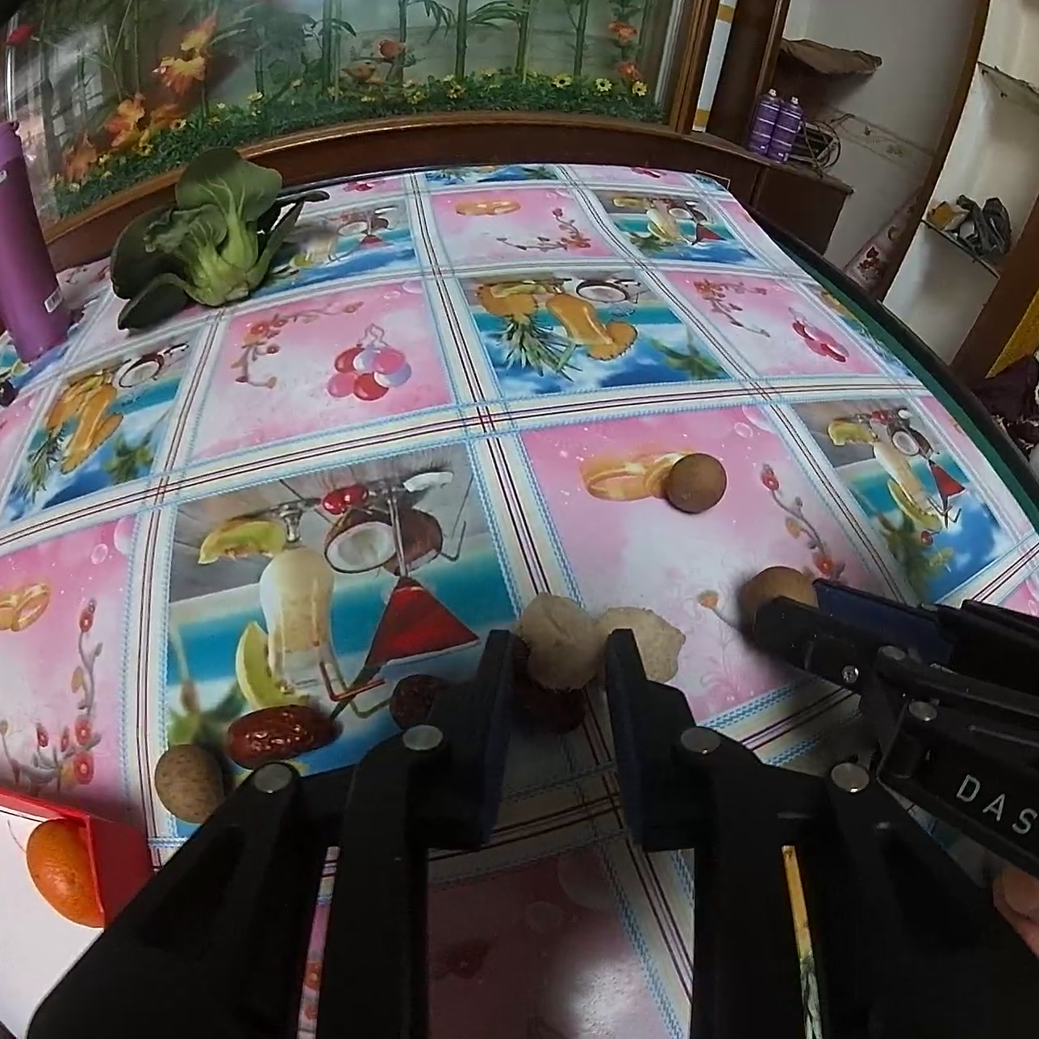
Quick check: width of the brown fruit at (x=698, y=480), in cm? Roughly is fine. 2
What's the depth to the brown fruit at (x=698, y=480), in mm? 173
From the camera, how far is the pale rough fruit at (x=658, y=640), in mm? 134
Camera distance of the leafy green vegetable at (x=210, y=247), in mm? 208
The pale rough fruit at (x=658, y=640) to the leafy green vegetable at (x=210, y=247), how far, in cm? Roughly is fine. 32
